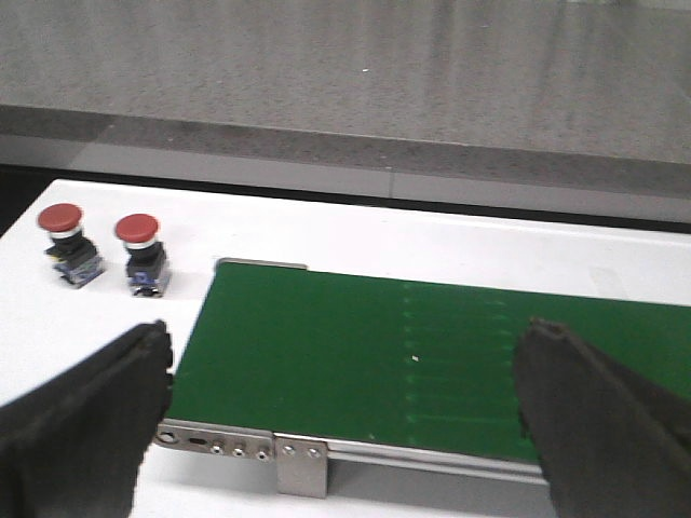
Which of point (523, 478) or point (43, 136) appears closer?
point (523, 478)

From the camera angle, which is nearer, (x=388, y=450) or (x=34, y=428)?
(x=34, y=428)

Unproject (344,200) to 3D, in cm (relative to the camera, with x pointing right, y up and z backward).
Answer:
(-0.2, 4.3, -65.0)

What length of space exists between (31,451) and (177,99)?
0.620 metres

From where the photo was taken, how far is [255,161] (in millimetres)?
624

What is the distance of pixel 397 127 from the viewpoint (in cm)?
60.2

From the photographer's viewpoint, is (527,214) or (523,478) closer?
(523,478)

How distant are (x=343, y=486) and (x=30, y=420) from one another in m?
0.352

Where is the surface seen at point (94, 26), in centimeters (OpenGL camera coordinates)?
(-38.6, 32.0, -81.8)

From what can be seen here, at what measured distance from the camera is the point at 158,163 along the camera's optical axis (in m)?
0.641

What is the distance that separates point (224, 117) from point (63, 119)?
0.185 m

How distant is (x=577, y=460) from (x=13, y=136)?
71.7 centimetres

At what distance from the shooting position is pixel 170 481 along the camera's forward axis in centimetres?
37.7

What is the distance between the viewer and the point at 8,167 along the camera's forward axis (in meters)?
0.672

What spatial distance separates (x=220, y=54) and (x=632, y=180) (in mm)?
553

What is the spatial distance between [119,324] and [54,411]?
1.493ft

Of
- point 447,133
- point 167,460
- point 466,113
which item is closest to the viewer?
point 167,460

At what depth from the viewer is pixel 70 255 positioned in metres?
0.498

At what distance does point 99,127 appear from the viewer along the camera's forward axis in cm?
61.5

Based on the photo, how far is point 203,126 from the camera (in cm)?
59.8

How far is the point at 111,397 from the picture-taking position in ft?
0.272

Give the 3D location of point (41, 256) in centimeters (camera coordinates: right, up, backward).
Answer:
(-31.5, -2.2, -55.2)

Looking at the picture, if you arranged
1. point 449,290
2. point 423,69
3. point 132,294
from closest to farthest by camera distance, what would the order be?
point 449,290, point 132,294, point 423,69
